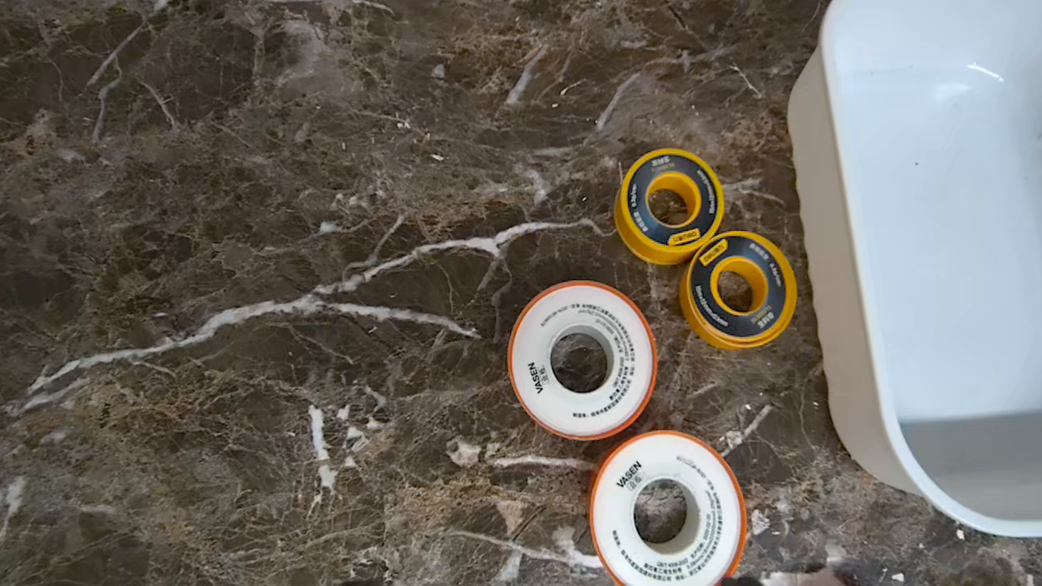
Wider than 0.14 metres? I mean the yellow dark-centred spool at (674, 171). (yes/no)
No.

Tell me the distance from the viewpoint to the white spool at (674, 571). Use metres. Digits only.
0.245

